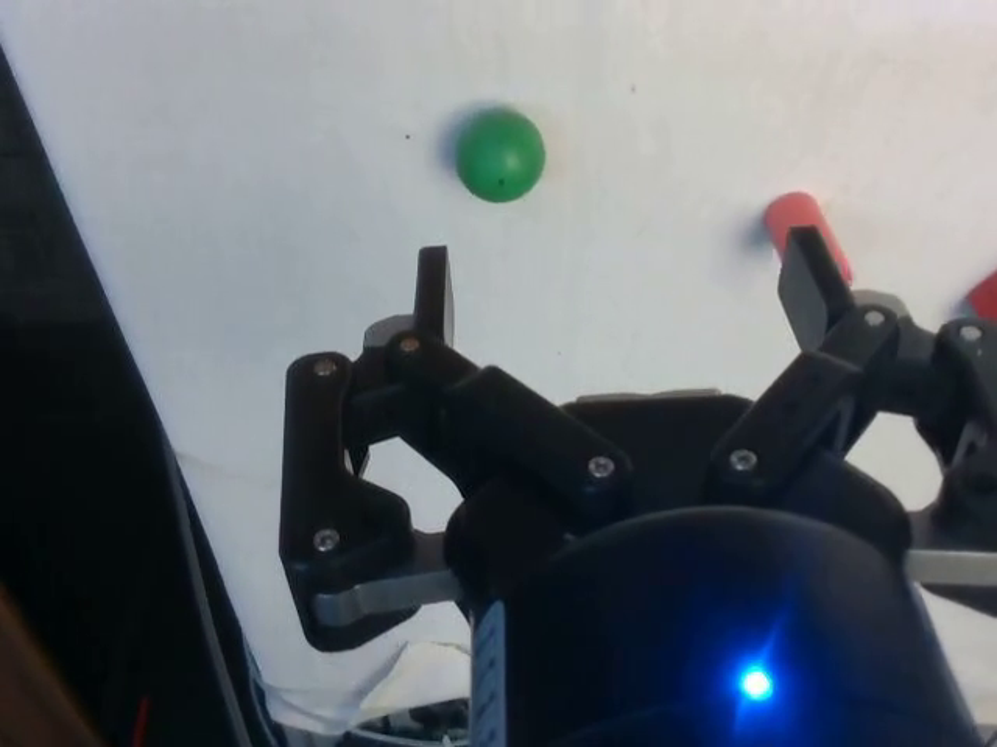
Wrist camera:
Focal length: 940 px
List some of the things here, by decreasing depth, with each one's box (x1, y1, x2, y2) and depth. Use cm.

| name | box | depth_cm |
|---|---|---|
| red block | [763, 191, 852, 285] | 50.1 |
| green ball | [456, 109, 545, 202] | 44.3 |

